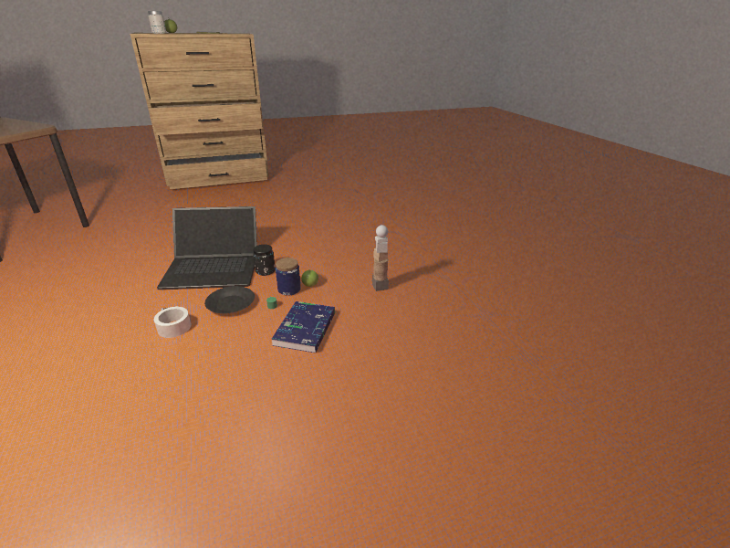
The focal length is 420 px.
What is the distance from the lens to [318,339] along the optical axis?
4.180 feet

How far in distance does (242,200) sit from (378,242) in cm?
115.9

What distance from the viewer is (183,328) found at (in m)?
1.323

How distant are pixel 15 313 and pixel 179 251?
22.26 inches

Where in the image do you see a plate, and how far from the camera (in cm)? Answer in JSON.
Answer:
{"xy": [229, 300], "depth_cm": 148.4}

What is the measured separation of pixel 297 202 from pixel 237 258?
2.215ft

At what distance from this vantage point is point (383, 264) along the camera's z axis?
1.497 m

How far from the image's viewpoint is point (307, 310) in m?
1.402

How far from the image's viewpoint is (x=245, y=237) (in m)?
1.745

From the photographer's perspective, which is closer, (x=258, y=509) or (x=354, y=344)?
(x=258, y=509)

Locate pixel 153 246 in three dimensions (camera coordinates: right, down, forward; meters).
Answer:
(-0.930, -0.123, 1.835)

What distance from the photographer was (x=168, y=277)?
159.4cm

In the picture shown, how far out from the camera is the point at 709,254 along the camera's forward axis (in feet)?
6.031

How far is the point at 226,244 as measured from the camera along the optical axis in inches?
68.44

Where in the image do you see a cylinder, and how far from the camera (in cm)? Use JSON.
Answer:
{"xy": [380, 269], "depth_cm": 150.7}

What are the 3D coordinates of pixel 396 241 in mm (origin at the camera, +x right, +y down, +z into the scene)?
(144, -148, 1904)

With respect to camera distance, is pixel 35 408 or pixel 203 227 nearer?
pixel 35 408

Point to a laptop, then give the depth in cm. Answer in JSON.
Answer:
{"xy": [212, 247], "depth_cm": 173.4}

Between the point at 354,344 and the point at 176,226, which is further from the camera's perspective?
the point at 176,226

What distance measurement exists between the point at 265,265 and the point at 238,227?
25.5 cm
